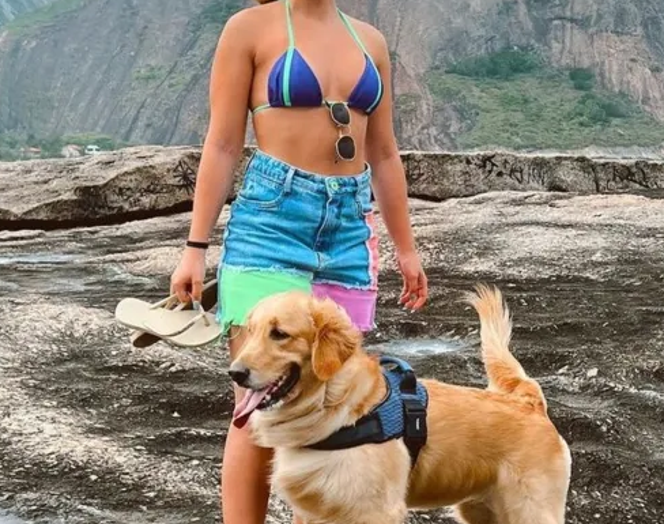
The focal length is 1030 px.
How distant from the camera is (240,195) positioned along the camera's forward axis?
13.3 feet

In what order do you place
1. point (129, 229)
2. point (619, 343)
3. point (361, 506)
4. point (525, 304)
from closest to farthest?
point (361, 506)
point (619, 343)
point (525, 304)
point (129, 229)

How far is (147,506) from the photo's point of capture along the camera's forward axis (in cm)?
543

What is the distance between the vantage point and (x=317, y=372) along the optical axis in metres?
3.34

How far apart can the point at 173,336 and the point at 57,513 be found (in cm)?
204

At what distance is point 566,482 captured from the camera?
155 inches

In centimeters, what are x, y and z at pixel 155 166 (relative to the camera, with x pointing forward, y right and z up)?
(2032, -348, 189)

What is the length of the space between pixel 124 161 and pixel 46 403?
13.9 m

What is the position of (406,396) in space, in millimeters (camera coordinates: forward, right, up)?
(3646, 259, -468)

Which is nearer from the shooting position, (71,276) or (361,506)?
(361,506)

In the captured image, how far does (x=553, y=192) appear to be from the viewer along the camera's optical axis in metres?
18.6

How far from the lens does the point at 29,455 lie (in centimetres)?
623

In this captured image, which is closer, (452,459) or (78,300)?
(452,459)

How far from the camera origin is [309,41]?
3.95 meters

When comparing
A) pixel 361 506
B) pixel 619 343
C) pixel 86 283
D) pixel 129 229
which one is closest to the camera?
pixel 361 506

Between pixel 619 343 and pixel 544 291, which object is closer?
pixel 619 343

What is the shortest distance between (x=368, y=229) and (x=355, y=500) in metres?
1.07

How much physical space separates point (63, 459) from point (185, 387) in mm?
1827

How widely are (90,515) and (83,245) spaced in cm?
1162

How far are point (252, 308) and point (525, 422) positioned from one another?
113cm

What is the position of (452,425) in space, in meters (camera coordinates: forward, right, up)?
(3.77, 0.43, -0.59)

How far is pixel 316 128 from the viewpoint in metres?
3.88

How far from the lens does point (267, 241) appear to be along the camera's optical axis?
3820mm
